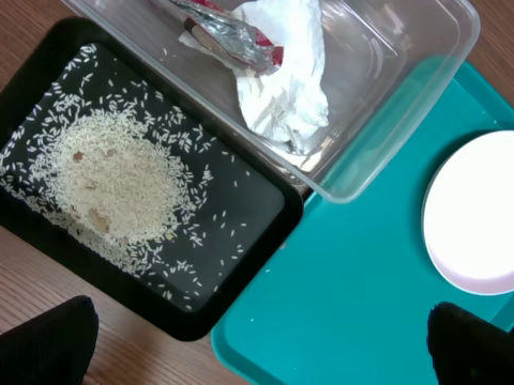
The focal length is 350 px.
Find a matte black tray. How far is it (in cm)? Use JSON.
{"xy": [250, 203], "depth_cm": 36.4}
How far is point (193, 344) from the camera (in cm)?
38.2
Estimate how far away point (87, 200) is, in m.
0.339
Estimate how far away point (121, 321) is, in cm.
36.6
